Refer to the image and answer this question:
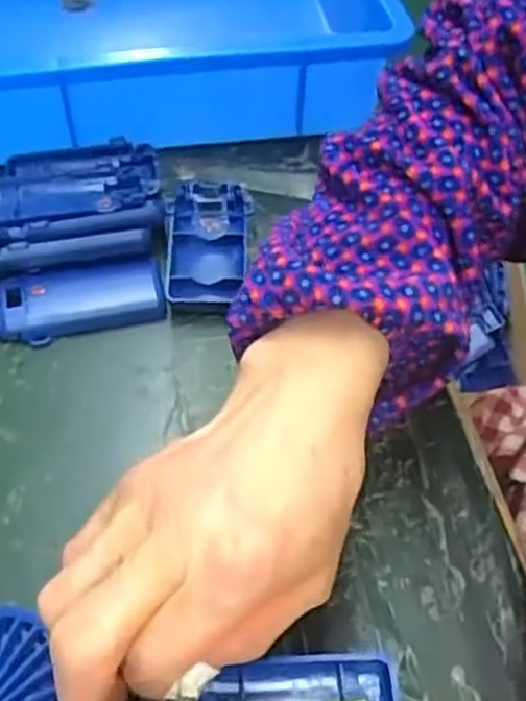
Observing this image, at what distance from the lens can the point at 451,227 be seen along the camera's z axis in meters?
0.303

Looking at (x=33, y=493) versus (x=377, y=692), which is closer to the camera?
(x=377, y=692)

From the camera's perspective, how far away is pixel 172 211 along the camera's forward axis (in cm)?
46.3

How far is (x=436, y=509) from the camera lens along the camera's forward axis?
0.366 metres

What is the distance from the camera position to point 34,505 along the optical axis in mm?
361

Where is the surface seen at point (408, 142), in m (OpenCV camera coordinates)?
(0.059, -0.085, 0.313)

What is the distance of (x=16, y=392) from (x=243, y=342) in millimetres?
154

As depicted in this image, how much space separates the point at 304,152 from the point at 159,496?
0.329m

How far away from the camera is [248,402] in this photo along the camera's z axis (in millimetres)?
272

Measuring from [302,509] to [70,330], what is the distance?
0.728ft

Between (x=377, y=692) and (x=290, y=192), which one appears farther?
(x=290, y=192)

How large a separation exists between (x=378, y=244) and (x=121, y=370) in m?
0.176

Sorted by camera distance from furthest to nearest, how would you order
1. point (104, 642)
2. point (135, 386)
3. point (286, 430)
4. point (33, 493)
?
point (135, 386)
point (33, 493)
point (286, 430)
point (104, 642)

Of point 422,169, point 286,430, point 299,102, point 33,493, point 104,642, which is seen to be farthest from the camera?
point 299,102

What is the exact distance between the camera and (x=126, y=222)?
16.92 inches

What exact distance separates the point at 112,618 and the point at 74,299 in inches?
9.21

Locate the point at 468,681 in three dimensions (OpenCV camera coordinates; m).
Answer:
(0.083, 0.134, 0.320)

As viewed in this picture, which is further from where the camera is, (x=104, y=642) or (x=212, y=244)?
(x=212, y=244)

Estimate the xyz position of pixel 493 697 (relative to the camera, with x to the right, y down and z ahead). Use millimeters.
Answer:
(92, 138, 316)

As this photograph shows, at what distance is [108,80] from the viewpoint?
44.7cm

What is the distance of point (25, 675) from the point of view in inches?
10.24

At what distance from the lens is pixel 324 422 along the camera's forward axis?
260mm

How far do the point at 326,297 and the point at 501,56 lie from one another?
137mm
